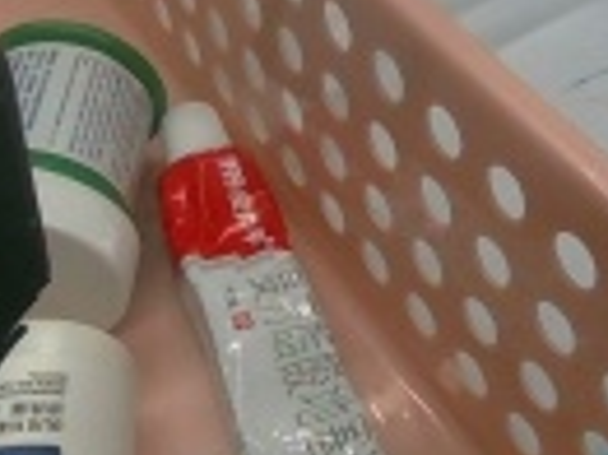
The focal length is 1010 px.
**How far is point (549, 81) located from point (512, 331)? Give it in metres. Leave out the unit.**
0.117

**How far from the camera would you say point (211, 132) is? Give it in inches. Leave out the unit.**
8.9

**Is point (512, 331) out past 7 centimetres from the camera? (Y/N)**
Y

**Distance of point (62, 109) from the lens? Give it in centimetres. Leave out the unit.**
20.4

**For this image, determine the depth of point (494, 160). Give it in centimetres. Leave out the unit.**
14.4

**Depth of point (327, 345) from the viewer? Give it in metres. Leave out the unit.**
0.193

